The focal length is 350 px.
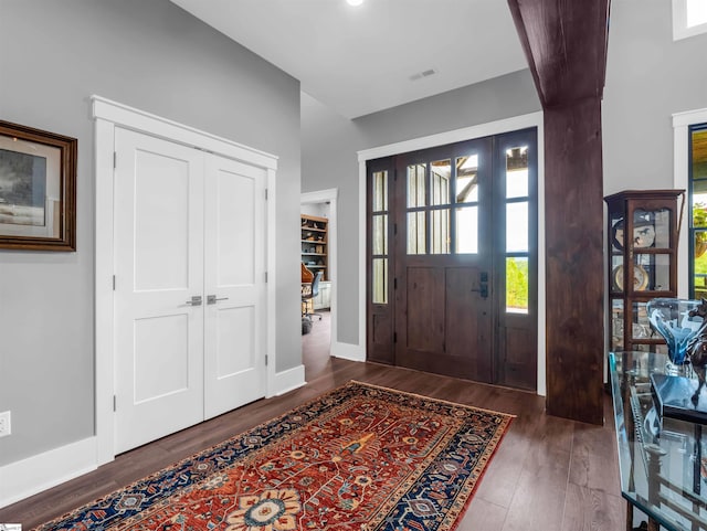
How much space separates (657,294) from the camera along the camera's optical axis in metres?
2.79

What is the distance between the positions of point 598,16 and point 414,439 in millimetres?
2495

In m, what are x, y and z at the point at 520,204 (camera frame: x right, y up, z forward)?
(1.57, 0.57, 3.26)

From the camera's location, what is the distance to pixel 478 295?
3.46m

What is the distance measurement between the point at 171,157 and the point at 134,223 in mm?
549

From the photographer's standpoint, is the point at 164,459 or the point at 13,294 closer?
the point at 13,294

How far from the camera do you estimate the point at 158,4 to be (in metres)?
2.36

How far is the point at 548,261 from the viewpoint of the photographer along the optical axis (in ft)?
8.82

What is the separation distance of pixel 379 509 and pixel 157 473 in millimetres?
1259

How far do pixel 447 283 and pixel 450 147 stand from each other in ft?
4.70

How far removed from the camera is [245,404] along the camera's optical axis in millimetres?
2932

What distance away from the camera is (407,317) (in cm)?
395

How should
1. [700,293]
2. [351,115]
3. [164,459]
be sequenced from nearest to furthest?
[164,459] → [700,293] → [351,115]

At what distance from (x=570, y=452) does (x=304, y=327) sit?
188 inches

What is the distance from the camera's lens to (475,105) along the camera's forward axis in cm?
348

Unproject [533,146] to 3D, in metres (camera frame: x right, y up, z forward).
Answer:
(1.65, 1.10, 3.20)

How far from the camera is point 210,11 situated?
2.49 m

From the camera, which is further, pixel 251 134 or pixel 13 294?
pixel 251 134

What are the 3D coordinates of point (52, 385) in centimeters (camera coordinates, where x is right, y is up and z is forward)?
(-162, -65, 187)

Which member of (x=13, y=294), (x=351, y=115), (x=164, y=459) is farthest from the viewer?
(x=351, y=115)

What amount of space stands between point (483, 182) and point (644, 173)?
1.31 metres

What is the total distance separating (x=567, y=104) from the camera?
2566 mm

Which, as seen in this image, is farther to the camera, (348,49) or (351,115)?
(351,115)
